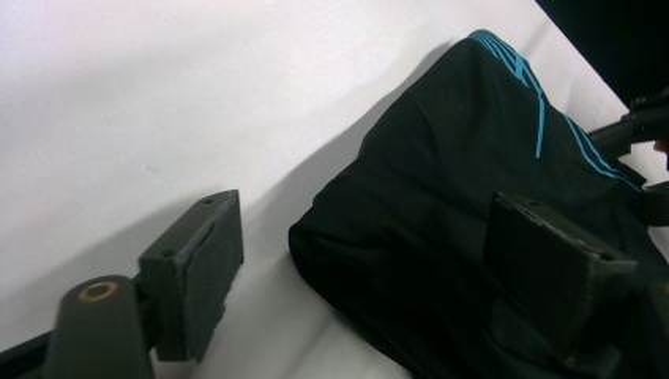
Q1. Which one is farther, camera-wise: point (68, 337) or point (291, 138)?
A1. Point (291, 138).

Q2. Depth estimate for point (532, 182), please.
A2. 167 millimetres.

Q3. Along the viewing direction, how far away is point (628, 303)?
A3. 63 millimetres.

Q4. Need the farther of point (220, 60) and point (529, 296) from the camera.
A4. Point (220, 60).

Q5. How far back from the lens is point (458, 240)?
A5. 113 millimetres.

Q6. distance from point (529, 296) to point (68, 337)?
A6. 88 millimetres.

